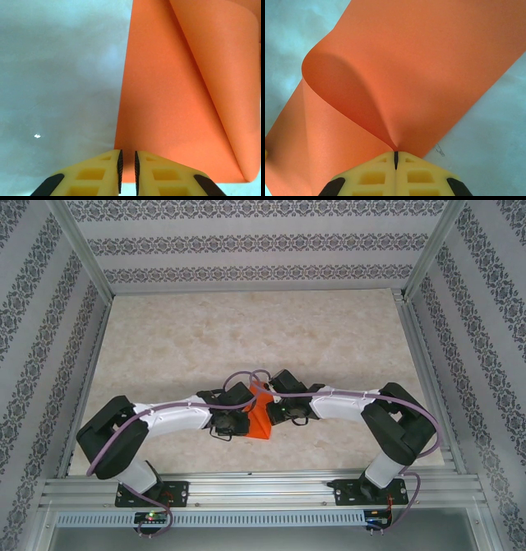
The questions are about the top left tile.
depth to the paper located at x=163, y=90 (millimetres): 92
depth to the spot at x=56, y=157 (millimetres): 88
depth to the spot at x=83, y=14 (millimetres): 72
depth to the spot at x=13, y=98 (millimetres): 75
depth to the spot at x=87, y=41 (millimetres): 75
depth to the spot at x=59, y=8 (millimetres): 69
